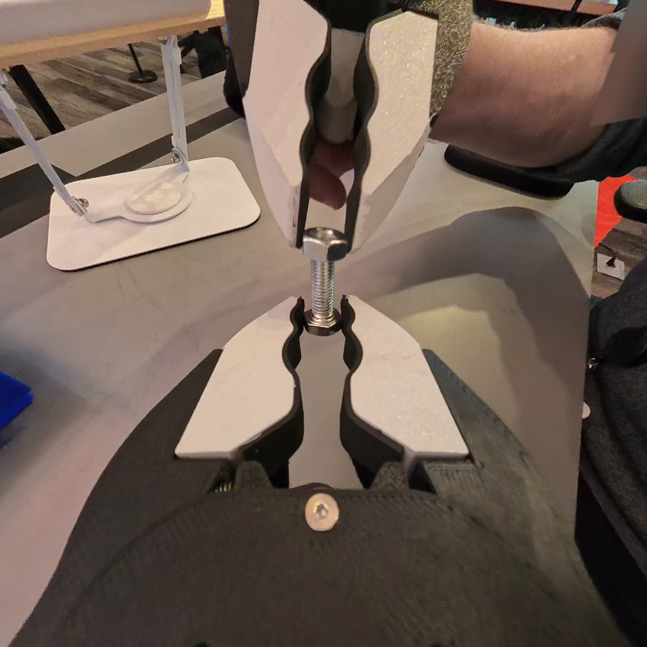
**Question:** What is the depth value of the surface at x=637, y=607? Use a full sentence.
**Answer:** The depth at the surface at x=637, y=607 is 17.9 centimetres.

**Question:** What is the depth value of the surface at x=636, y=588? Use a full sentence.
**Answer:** The depth at the surface at x=636, y=588 is 18.3 centimetres.

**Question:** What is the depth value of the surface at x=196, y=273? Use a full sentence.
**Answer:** The depth at the surface at x=196, y=273 is 28.2 centimetres.

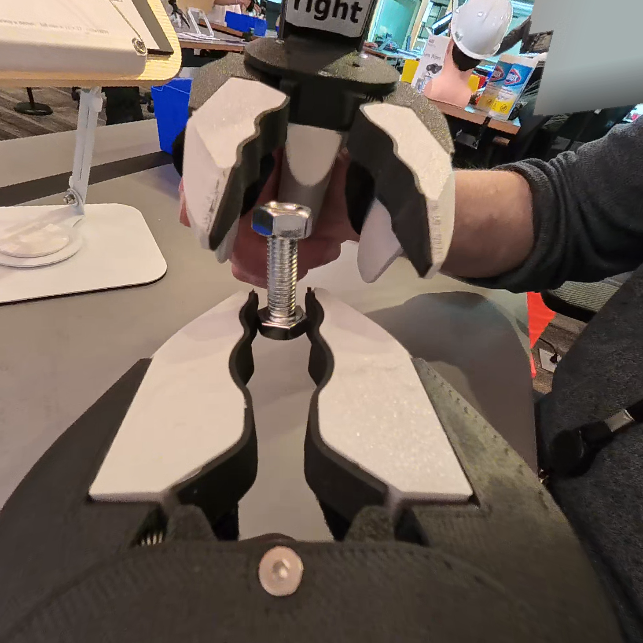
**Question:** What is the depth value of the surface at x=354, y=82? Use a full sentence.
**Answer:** The depth at the surface at x=354, y=82 is 15.4 centimetres.

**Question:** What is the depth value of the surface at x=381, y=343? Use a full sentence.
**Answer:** The depth at the surface at x=381, y=343 is 10.1 centimetres.

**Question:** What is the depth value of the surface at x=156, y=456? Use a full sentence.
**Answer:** The depth at the surface at x=156, y=456 is 6.5 centimetres.

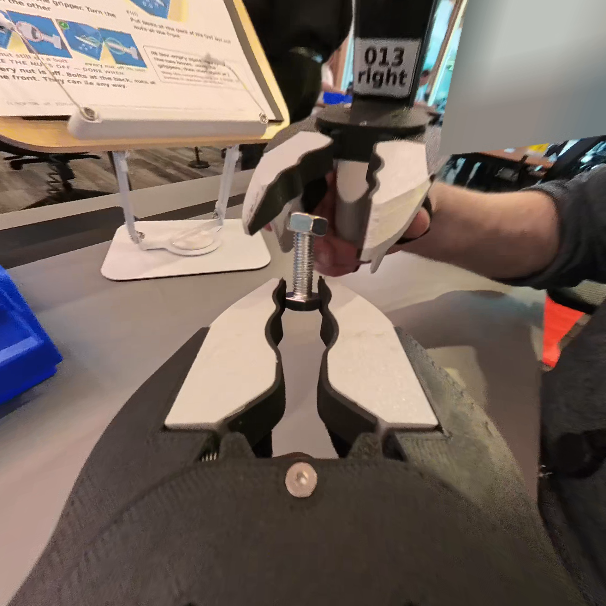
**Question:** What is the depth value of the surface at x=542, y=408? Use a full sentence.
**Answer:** The depth at the surface at x=542, y=408 is 25.6 centimetres.

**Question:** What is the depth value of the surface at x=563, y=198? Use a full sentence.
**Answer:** The depth at the surface at x=563, y=198 is 29.1 centimetres.

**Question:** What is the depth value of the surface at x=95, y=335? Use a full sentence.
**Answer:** The depth at the surface at x=95, y=335 is 26.1 centimetres.

